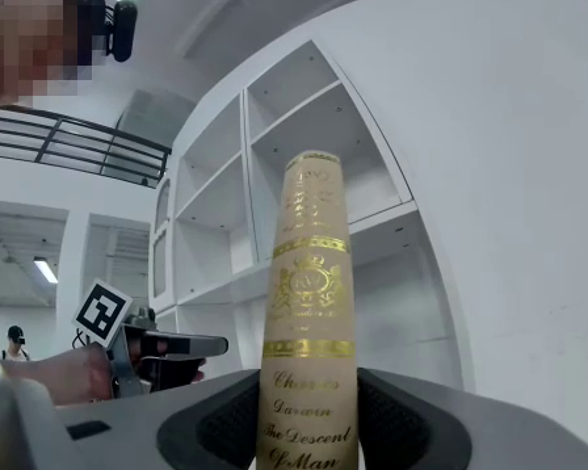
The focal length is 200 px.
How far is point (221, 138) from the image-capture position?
31.51 inches

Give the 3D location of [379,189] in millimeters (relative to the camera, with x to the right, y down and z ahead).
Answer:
(232, -130, 518)

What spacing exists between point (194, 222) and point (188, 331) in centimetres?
41.4

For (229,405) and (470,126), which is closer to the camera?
(229,405)

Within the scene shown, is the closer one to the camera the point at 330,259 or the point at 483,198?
the point at 330,259

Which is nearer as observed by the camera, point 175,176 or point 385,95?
point 385,95

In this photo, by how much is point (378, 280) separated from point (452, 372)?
302mm

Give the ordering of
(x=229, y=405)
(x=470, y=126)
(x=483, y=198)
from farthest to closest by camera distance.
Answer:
(x=470, y=126)
(x=483, y=198)
(x=229, y=405)

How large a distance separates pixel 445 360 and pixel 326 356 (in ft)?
1.598

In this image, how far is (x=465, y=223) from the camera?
343mm

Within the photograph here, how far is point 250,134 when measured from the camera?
517mm

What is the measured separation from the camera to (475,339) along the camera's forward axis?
0.263 meters

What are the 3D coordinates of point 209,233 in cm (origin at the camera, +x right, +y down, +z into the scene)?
(-35.2, -1.5, 80.8)

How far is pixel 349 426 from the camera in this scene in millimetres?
65

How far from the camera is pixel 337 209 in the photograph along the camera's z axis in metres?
0.117

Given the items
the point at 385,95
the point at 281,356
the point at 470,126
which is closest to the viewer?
the point at 281,356

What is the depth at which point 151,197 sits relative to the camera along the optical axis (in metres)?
2.084

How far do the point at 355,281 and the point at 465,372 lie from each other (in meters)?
0.380

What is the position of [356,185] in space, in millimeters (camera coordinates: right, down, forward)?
(179, -147, 565)

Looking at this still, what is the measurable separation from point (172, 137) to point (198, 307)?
3.893m

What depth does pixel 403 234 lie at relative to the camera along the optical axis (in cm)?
31.8

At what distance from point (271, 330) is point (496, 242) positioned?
474mm

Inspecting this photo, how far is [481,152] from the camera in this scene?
1.140 ft
